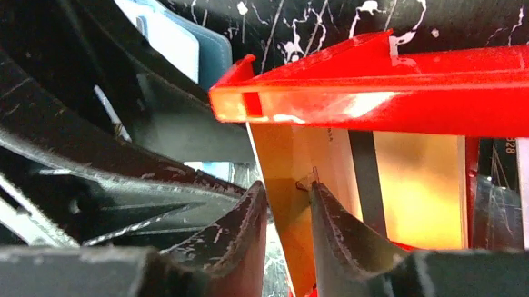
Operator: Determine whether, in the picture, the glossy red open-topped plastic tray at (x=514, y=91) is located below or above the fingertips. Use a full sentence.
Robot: In the picture, the glossy red open-topped plastic tray at (x=514, y=91) is above the fingertips.
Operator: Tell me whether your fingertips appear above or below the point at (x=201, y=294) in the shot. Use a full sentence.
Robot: The fingertips appear above the point at (x=201, y=294) in the shot.
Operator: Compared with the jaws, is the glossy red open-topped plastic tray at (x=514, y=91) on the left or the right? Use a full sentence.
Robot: The glossy red open-topped plastic tray lies to the gripper's right.
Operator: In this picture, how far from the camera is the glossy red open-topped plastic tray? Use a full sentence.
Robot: The glossy red open-topped plastic tray lies at roughly 2.3 in from the camera.
